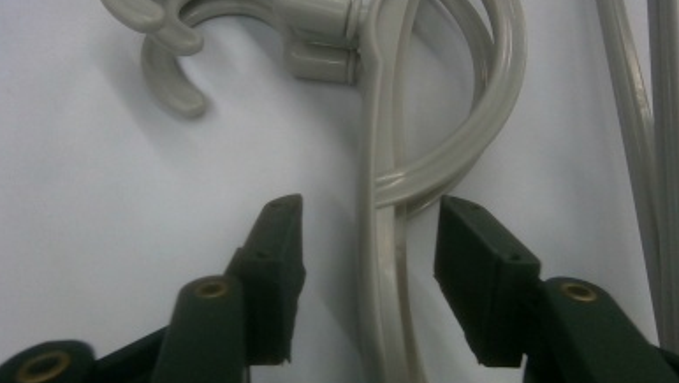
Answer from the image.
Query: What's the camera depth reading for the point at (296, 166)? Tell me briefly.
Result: The point at (296, 166) sits about 13.8 centimetres away.
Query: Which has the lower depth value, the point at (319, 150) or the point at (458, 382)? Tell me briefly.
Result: It's the point at (458, 382).
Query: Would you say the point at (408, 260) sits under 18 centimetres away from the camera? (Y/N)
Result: Y
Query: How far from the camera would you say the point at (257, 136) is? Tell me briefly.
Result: I'd say 14.1 centimetres.
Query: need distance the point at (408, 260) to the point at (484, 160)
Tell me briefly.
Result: About 5.1 centimetres apart.
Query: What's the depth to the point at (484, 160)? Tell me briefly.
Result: 14.8 centimetres or so.
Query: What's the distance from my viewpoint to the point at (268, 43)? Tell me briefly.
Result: 15.7 centimetres from the camera.
